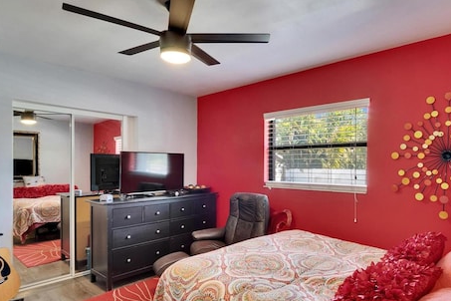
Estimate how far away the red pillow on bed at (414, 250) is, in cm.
170.7
